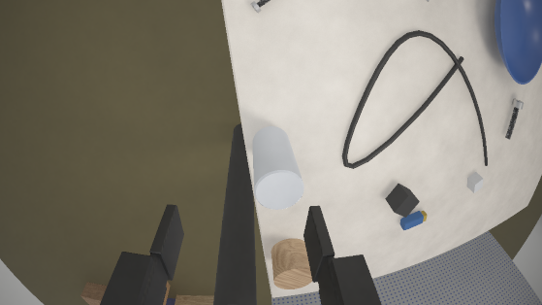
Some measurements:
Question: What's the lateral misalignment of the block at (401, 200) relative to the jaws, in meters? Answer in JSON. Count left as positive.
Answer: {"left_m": -0.204}

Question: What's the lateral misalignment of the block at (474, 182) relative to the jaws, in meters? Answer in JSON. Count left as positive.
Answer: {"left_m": -0.376}

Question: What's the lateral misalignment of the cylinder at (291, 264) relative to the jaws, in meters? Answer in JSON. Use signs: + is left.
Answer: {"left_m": -0.058}

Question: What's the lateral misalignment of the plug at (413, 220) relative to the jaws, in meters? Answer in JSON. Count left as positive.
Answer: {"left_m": -0.257}

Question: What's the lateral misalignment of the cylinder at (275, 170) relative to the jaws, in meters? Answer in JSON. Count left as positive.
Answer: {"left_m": -0.023}

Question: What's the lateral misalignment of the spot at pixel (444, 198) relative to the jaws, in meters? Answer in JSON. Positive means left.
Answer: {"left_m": -0.330}

